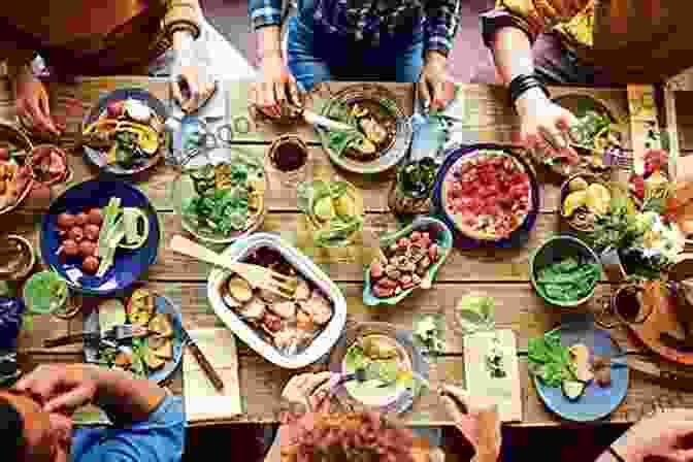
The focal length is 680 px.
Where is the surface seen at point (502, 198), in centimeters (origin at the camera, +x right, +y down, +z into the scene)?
(39, -8, 168)

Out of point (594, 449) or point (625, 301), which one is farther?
point (594, 449)

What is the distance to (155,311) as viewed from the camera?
5.21 feet

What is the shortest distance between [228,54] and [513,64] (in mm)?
887

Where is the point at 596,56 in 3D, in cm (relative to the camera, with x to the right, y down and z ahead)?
(68, -47, 184)

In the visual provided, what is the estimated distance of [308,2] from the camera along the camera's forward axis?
6.17 feet

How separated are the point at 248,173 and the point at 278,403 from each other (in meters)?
0.55

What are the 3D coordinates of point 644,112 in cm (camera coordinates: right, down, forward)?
(78, -31, 177)

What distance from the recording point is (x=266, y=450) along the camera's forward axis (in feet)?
6.67

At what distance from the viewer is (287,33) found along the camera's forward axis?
210 cm

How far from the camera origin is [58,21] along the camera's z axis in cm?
160

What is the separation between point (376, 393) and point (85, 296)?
0.72 metres

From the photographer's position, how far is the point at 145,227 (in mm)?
1616

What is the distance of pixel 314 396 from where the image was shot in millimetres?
1545

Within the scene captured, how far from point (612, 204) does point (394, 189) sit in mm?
534

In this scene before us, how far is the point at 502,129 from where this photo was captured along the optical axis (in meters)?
1.75

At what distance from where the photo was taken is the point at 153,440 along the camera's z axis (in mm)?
1533

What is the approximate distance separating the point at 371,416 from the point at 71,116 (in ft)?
3.43

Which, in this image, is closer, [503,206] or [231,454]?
[503,206]

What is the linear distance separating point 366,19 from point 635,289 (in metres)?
0.99

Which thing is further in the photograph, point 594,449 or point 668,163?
point 594,449
